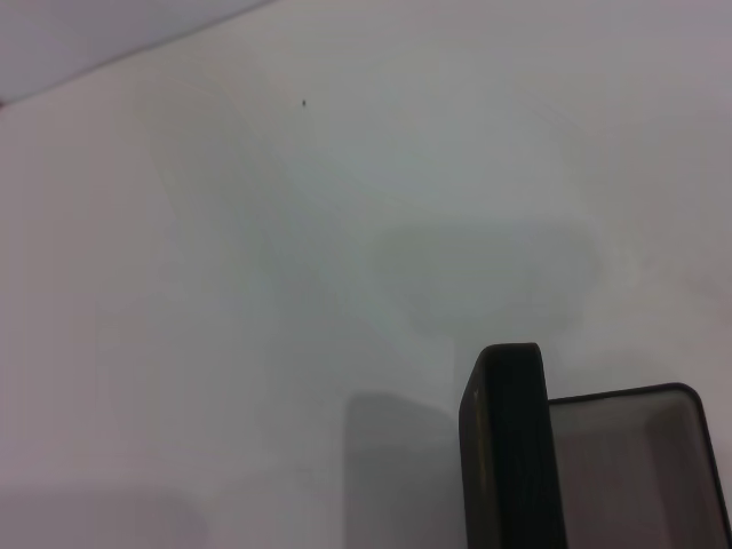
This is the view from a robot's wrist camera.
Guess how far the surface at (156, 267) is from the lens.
The surface at (156, 267) sits about 29.8 cm away.
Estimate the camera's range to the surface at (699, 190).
34.9 cm.
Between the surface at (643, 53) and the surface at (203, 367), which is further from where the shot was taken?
The surface at (643, 53), by depth.
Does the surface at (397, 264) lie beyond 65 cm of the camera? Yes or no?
No
